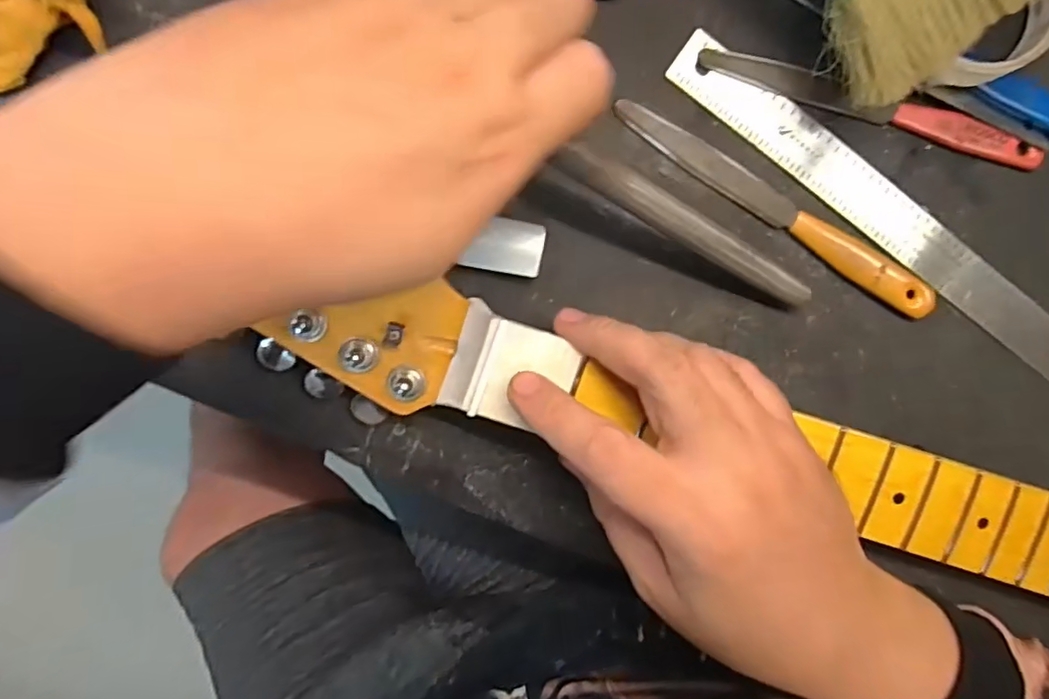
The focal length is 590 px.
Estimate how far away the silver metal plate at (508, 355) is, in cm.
25.5
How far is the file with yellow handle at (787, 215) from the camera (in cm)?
29.3
